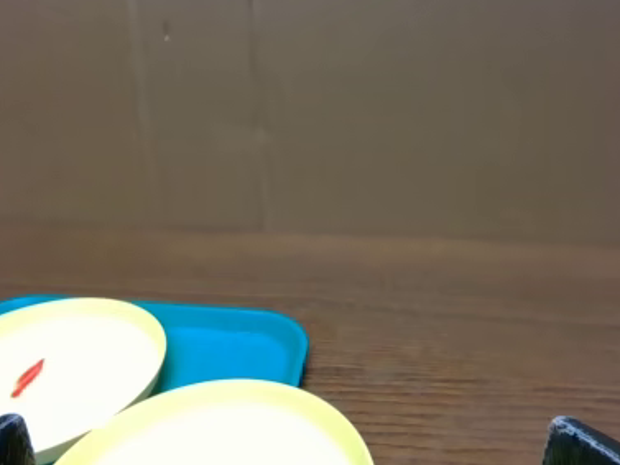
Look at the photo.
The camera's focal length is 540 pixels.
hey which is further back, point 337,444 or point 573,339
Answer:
Point 573,339.
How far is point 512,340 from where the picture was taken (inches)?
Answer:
16.8 inches.
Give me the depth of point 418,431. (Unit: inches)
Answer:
13.4 inches.
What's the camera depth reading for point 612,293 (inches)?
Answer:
19.3 inches.
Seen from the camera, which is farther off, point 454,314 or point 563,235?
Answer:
Point 563,235.
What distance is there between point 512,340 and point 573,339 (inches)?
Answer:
1.9 inches.
